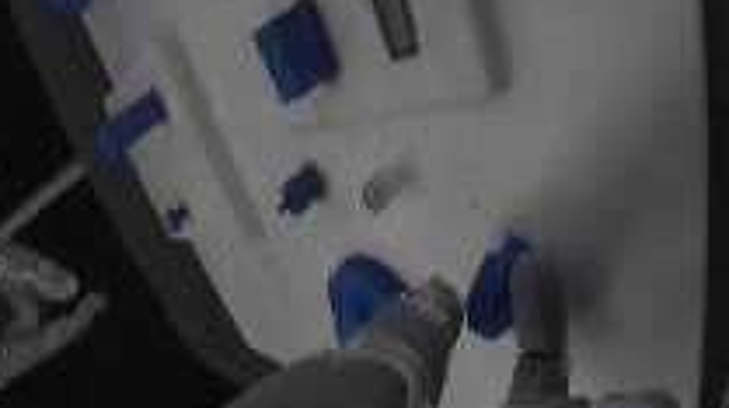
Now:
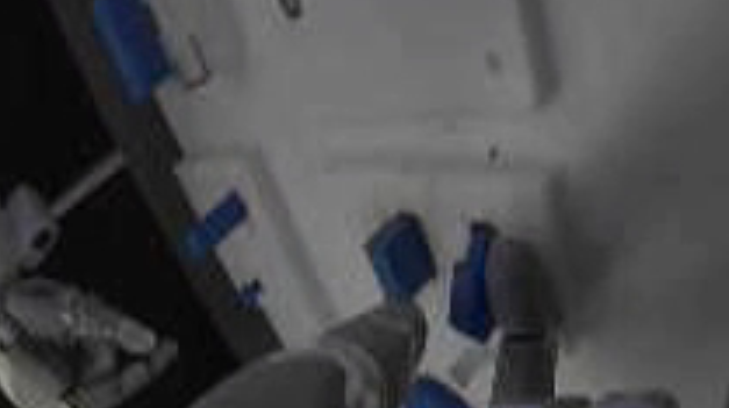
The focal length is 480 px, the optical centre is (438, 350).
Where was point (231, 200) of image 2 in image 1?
[149, 98]
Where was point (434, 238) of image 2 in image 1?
[332, 12]
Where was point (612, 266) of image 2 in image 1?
out of view
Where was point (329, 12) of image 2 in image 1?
out of view
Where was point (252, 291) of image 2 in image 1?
[178, 217]
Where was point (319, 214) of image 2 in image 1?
[231, 79]
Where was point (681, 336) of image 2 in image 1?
[631, 23]
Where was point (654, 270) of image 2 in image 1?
out of view
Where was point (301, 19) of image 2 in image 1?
out of view
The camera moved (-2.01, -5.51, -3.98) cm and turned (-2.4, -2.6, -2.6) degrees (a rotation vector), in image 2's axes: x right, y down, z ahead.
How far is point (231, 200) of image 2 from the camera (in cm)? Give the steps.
In image 1: (149, 98)
Lens distortion: too large to triangulate
Depth by eye: about 25.0 cm
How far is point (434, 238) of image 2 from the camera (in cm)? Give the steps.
In image 1: (332, 12)
Lens distortion: too large to triangulate
Depth by eye: about 16.2 cm
